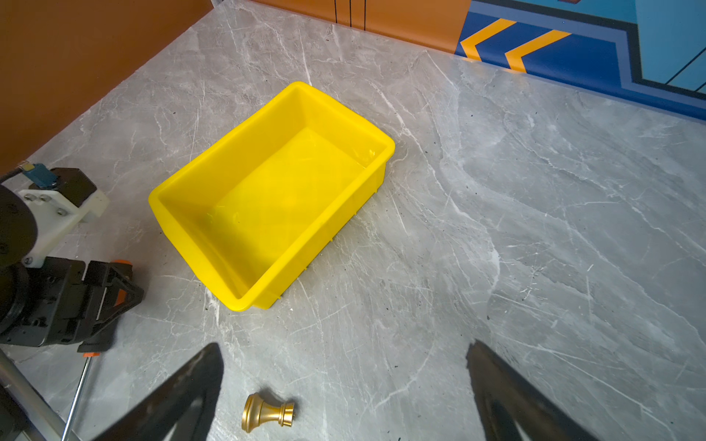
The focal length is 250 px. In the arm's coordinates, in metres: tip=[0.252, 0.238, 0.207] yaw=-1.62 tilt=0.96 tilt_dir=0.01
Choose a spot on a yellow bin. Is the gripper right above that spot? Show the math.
Yellow bin: at (261, 201)
Where the gripper would land: (357, 352)
Offset right in the picture ≈ -0.130 m
Offset up in the picture ≈ 0.180 m
Picture right, in the arm's axes = (cos(yaw), sin(yaw)) = (cos(-1.62), sin(-1.62)) = (-0.049, -0.999)
Picture up, in the arm's axes = (-sin(yaw), cos(yaw)) = (0.999, -0.049)
Move = offset right × picture right + offset up × picture up = -0.130 × (-0.049, -0.999) + 0.180 × (0.999, -0.049) = (0.186, 0.121) m
New position = tip + move = (0.252, 0.238) + (0.186, 0.121) = (0.438, 0.359) m
Length of the move = √(0.186² + 0.121²) = 0.222 m
Lined up (within 0.02 m)? 0.222 ≥ 0.02, so no
